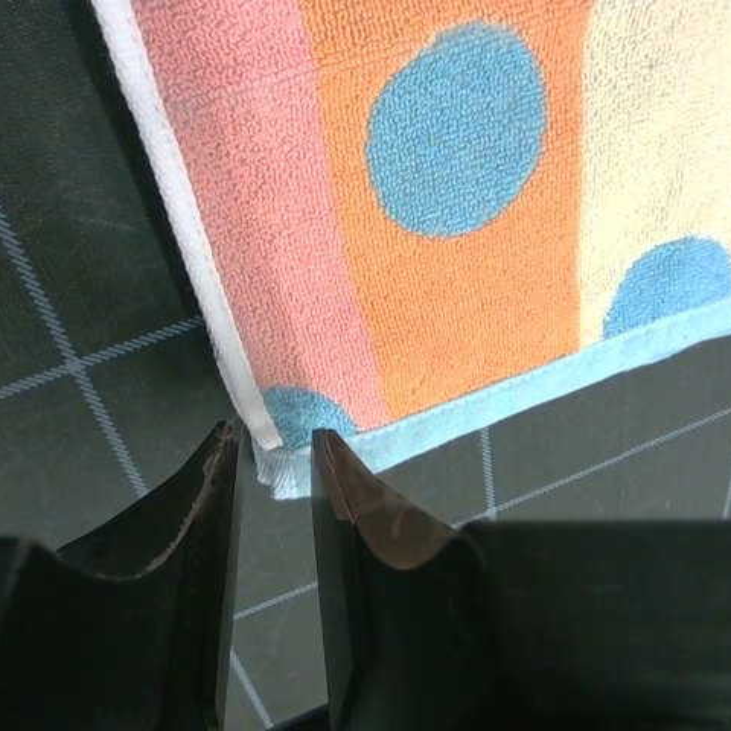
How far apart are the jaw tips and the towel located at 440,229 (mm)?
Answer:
about 65 millimeters
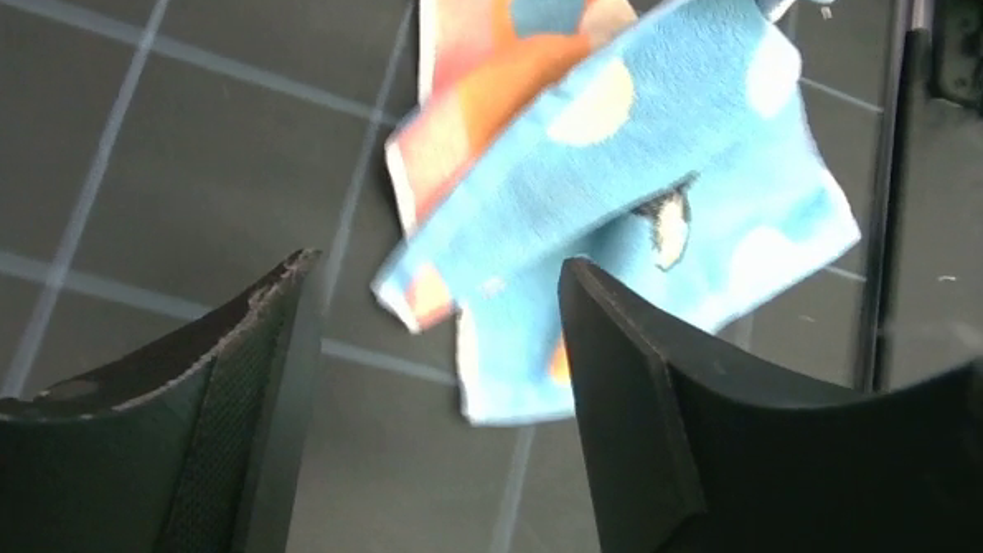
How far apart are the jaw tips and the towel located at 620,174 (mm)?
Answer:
about 156 millimeters
